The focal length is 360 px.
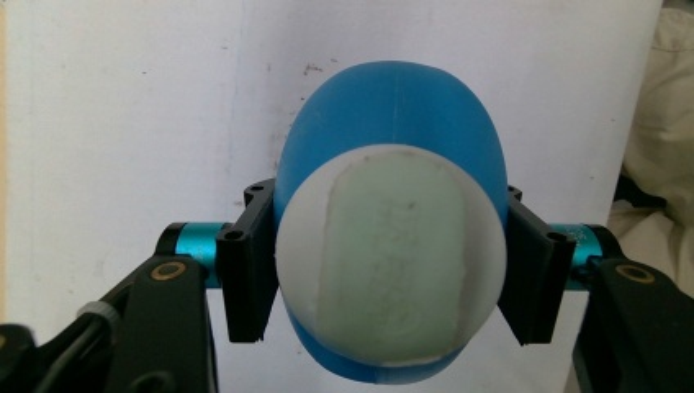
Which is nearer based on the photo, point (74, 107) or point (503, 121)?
point (503, 121)

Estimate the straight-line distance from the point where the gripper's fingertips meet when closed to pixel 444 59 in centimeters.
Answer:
19.9

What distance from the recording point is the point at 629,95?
0.26 m

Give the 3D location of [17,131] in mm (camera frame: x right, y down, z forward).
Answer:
(-287, -56, 306)

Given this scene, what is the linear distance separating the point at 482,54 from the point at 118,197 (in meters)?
0.32

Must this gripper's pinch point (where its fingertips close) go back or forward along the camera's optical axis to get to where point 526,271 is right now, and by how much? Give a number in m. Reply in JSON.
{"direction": "back", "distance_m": 0.030}

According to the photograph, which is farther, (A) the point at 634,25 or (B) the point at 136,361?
(A) the point at 634,25

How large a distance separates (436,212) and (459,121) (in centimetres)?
3.0

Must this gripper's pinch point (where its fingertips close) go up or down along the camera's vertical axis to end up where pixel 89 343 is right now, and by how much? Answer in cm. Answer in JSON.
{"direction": "down", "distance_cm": 1.8}

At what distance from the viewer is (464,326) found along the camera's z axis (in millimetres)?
69

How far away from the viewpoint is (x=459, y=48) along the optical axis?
0.867 ft

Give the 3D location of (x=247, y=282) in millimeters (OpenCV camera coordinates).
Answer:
(-22, 19, 80)

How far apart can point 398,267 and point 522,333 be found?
42 mm

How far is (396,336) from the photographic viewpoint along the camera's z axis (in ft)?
0.22

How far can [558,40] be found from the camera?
0.26m

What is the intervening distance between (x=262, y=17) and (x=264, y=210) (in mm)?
237

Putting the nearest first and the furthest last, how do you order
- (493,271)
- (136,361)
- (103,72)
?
(136,361), (493,271), (103,72)

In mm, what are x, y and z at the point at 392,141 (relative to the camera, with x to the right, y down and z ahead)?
(10, -12, 80)

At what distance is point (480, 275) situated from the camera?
69 millimetres

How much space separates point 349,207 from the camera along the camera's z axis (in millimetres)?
67

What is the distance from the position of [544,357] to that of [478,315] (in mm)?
280

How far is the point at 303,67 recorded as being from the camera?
27.6cm

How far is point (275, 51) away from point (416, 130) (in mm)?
230

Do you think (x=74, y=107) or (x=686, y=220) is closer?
(x=74, y=107)

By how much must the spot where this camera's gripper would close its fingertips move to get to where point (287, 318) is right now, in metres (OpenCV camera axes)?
(-0.061, 0.097, 0.190)

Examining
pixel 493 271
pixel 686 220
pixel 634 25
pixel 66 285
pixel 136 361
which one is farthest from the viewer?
pixel 686 220

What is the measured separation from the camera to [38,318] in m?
0.33
